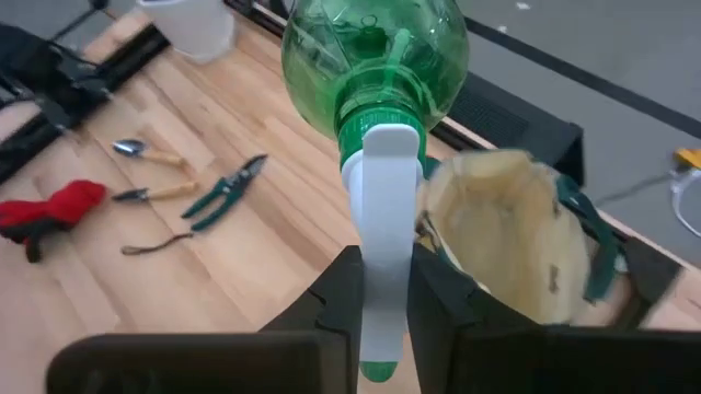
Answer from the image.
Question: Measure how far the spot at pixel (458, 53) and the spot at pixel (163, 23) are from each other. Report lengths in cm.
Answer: 65.1 centimeters

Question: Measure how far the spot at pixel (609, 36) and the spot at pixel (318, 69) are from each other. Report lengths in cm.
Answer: 195.2 centimeters

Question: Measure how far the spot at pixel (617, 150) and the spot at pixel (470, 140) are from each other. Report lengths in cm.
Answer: 118.6 centimeters

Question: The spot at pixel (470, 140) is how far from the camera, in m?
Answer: 0.526 meters

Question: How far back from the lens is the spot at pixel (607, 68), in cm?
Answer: 149.5 centimeters

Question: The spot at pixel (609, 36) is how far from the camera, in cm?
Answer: 155.5 centimeters

